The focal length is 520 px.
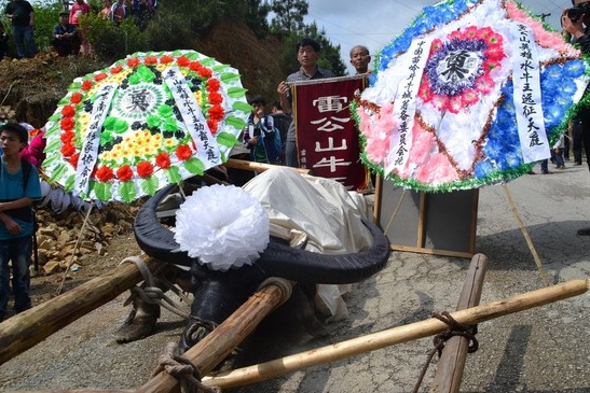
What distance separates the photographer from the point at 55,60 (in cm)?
1291

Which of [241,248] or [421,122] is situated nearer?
[241,248]

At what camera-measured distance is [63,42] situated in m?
13.6

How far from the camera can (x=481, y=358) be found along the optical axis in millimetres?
3043

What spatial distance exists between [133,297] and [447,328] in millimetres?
2028

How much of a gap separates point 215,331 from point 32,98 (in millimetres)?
10412

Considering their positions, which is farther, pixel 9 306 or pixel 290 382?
pixel 9 306

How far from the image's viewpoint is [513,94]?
4106mm

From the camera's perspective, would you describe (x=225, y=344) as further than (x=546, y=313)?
No

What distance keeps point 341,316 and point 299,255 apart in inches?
45.5

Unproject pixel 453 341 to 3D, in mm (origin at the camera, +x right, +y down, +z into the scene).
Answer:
(669, 614, 2196)

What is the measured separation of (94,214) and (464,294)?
671 cm

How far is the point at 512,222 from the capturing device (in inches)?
239

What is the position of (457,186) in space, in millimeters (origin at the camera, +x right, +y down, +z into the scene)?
(1261, -75, 4026)

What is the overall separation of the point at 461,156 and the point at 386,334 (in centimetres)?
227

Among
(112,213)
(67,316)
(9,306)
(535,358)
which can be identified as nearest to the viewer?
(67,316)

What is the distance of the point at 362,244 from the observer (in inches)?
167

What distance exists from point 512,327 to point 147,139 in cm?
286

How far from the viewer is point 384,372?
3024mm

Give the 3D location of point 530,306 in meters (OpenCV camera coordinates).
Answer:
(1.04, 0.48, 2.29)

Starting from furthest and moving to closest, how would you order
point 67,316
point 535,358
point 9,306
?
1. point 9,306
2. point 535,358
3. point 67,316

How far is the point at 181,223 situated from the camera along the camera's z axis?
272 centimetres

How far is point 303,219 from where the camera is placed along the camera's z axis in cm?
348
